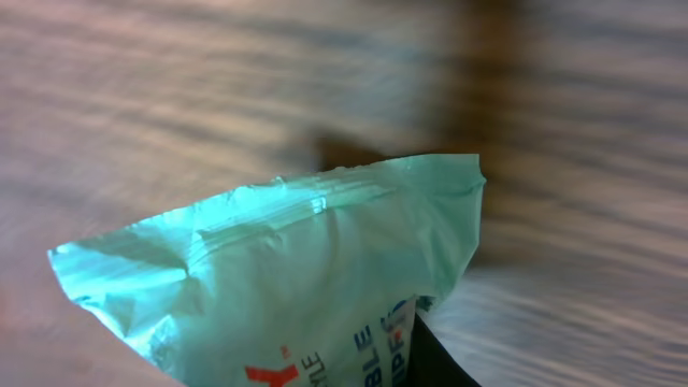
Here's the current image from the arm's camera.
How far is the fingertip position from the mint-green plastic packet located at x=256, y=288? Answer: That's about 1.8 in.
